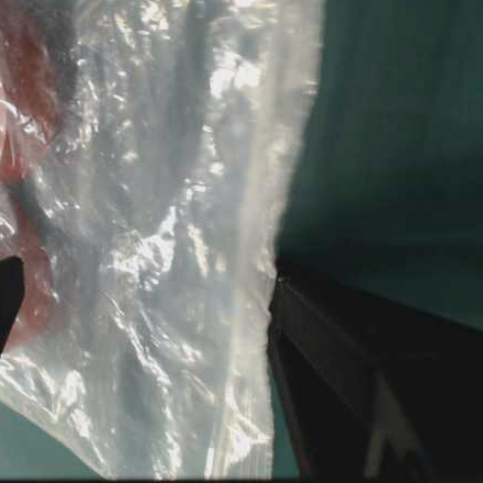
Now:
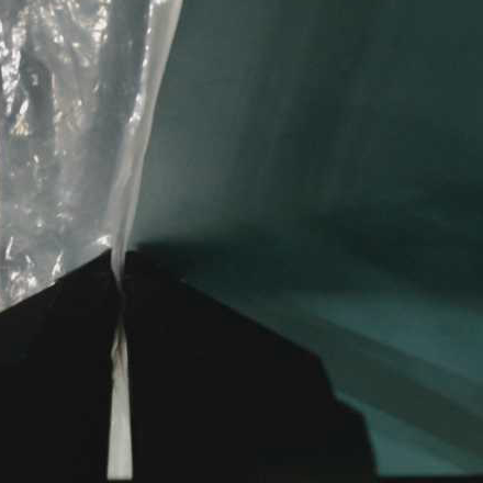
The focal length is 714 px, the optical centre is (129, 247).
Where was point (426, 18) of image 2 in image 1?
[471, 23]
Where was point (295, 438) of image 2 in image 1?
on the gripper
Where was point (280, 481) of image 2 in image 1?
on the gripper
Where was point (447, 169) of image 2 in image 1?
out of view
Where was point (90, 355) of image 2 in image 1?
on the gripper
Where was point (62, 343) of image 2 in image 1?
on the gripper
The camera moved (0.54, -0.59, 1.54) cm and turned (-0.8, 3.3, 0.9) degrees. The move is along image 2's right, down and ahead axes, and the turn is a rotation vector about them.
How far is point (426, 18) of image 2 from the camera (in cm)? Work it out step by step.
Match in image 1: (471, 23)
Lens distortion: small
Without the rotation = (471, 23) rotated by (0.8, -3.3, -0.9) degrees = (420, 13)
Shift in x = 420 - 426 = -6 px, too small to triangulate
Depth ≈ 11.1 cm
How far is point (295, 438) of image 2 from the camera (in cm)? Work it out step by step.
Match in image 1: it moves with the camera, so can't triangulate
Depth ≈ 7.7 cm
